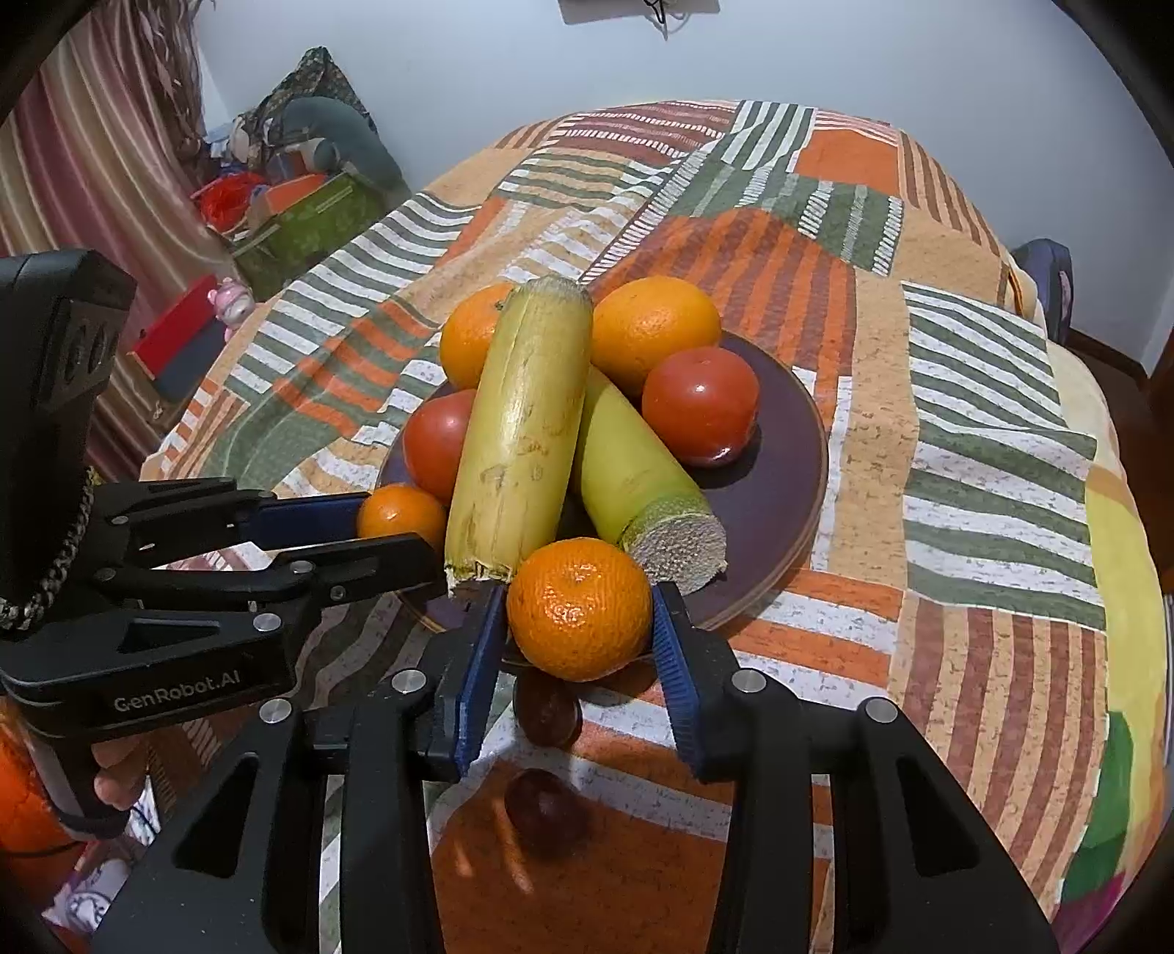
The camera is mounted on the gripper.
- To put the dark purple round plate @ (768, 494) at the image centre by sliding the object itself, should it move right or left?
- left
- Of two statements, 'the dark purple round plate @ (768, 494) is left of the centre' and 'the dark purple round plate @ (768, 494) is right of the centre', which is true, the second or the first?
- the second
